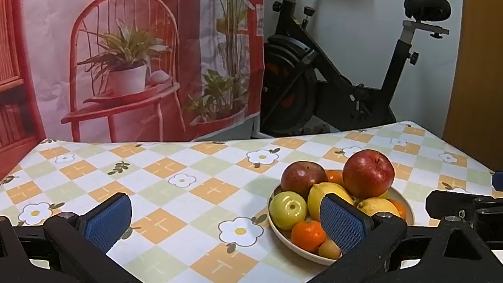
Working leftmost-first in the camera view, which should be grasped before the other, the red apple at [369, 171] or the green apple at [288, 206]?
=> the green apple
From the viewpoint of someone facing the lens, which side is the red apple at [369, 171] on when compared to the green apple at [288, 206], left or right?
=> left
